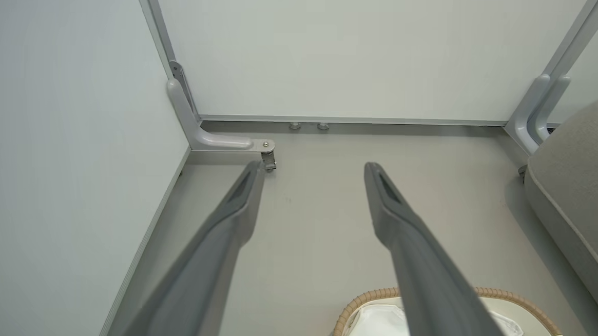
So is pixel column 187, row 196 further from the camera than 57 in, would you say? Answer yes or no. No
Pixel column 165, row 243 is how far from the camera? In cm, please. Roughly 55.4 cm
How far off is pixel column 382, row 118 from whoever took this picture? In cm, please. Roughly 72.8 cm
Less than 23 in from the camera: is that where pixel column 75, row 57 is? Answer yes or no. Yes
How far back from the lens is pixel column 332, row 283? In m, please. Roughly 0.497 m
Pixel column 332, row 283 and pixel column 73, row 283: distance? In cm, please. Roughly 40.1 cm
